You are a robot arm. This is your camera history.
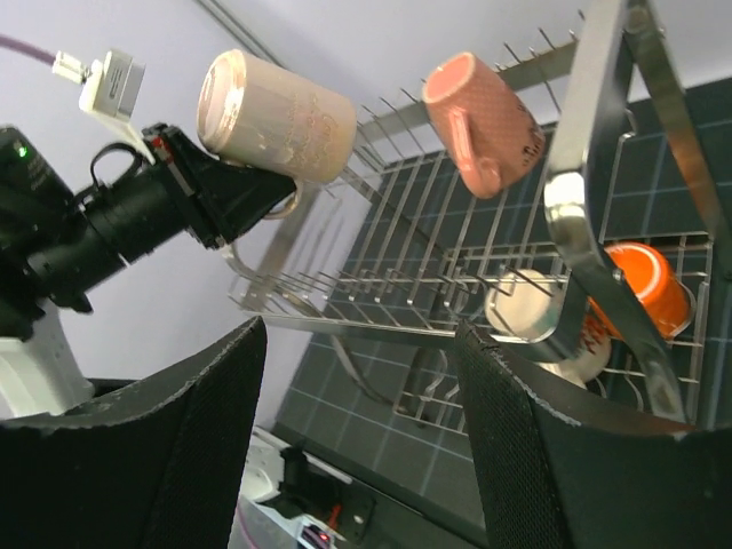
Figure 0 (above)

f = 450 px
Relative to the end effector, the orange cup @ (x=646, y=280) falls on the right.
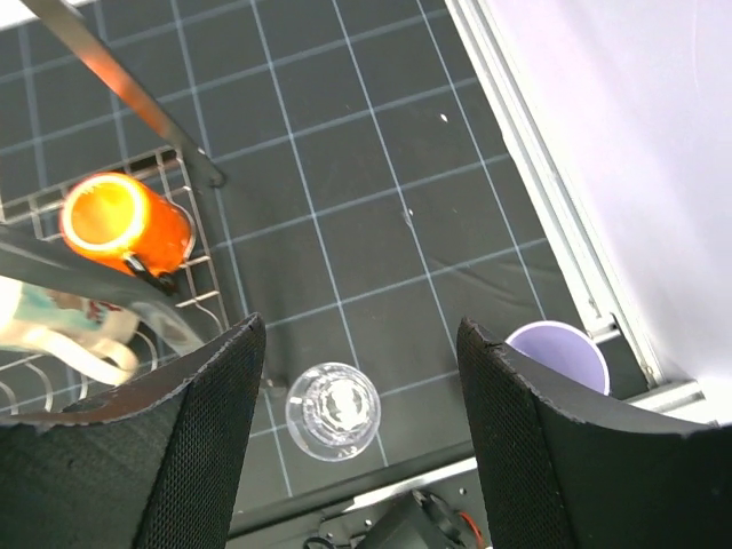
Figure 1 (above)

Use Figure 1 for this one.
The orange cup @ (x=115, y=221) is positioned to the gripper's left.
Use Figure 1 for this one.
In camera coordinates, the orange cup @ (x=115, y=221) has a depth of 16 in.
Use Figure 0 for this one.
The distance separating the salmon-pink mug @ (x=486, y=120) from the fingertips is 9 in.
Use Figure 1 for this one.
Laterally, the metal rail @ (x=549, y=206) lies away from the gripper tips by 8 in right.
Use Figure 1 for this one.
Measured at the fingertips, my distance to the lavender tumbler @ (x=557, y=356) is 11 in.
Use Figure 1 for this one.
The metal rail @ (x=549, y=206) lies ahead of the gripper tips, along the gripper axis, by 12 in.
